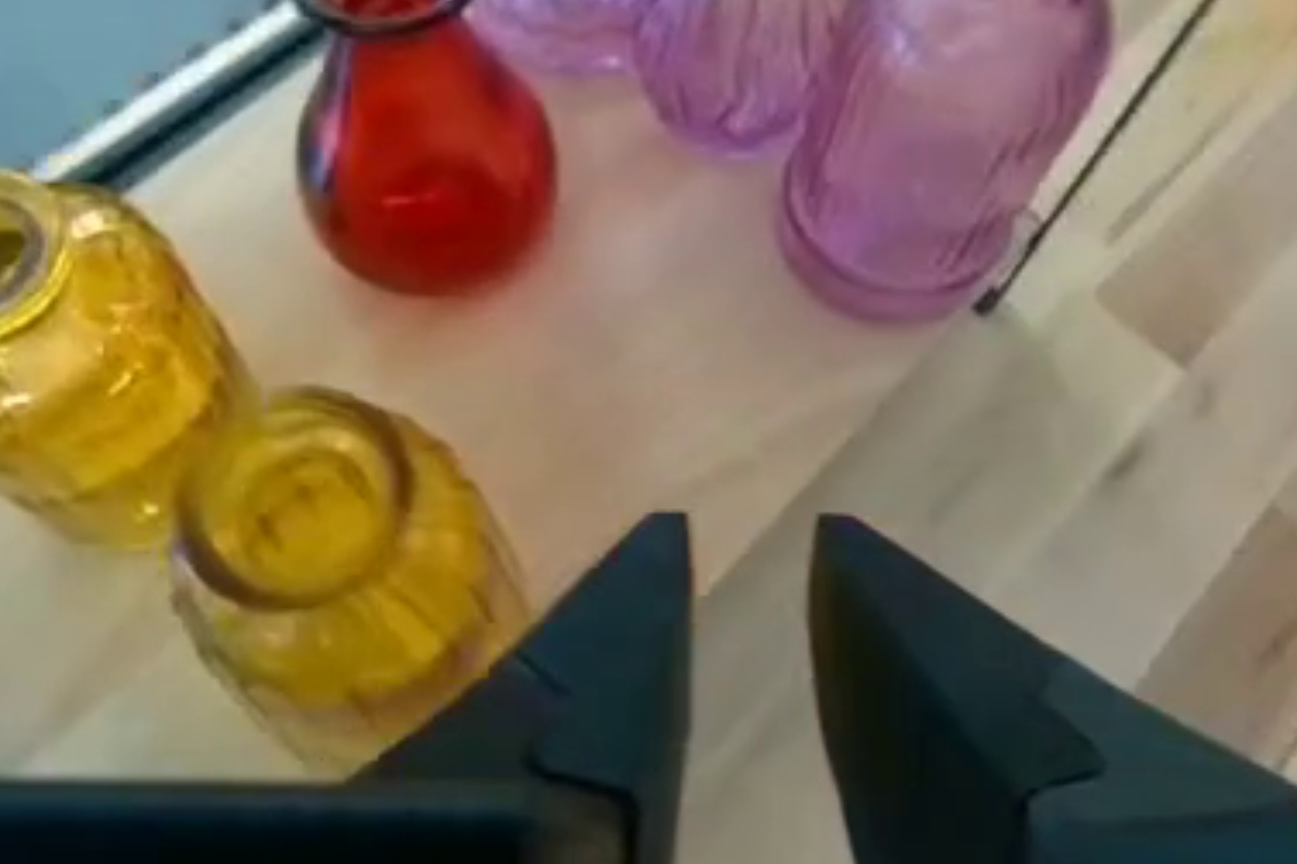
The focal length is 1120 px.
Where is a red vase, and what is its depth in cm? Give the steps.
Position in the image: (428, 139)
Opposite edges: (311, 95), (513, 72)
Size in the image = √((513 − 311)² + (95 − 72)²) = 203 px
Physical size ≈ 4.7 cm
Depth = focal length × physical size / size in the image = 1120 × 4.7 / 203 = 25.9 cm
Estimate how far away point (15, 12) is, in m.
1.449
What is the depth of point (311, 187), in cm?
27.7
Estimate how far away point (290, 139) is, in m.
0.326
